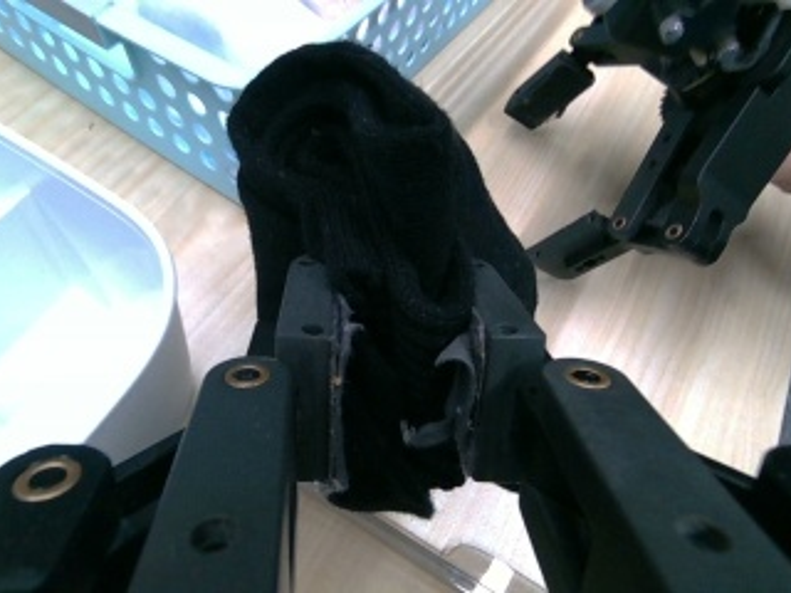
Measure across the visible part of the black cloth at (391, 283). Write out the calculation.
Real size ~ 6.8 cm
Opposite edges: (296, 49), (444, 413)
Size in the image = sqrt((444 - 296)**2 + (413 - 49)**2) = 393 px
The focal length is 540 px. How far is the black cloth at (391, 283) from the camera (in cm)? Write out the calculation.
Distance = focal length * real size / size in the image = 540 * 6.8 / 393 = 9.3 cm
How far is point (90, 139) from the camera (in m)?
0.255
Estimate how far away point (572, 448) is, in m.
0.062
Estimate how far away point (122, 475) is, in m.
0.067
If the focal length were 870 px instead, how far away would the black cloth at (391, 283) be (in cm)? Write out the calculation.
Distance = focal length * real size / size in the image = 870 * 6.8 / 393 = 15.1 cm
